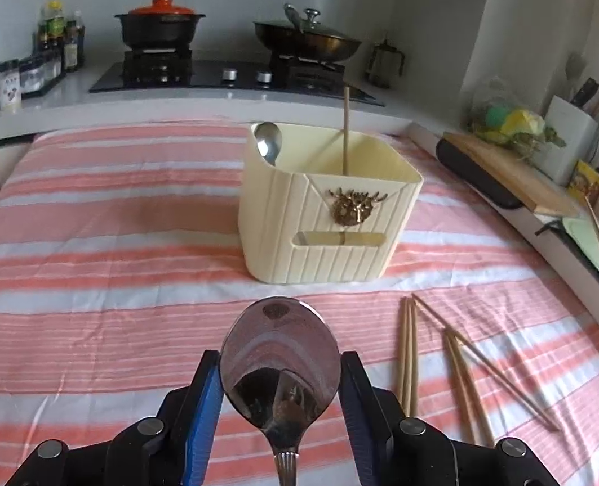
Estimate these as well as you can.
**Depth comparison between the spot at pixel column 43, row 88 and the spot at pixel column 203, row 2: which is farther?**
The spot at pixel column 203, row 2.

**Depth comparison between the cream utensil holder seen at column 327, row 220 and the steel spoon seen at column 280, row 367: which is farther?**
The cream utensil holder.

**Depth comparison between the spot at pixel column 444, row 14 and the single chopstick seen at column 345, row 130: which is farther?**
The spot at pixel column 444, row 14.

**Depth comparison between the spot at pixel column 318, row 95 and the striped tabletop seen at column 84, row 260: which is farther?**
The spot at pixel column 318, row 95.

